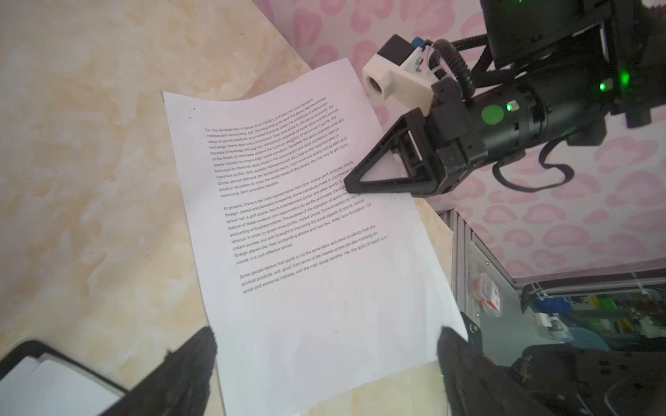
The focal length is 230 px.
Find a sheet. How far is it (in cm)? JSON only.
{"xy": [329, 302], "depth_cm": 21.6}
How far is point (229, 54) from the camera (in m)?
0.296
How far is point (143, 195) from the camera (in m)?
0.192
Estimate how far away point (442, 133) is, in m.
0.171
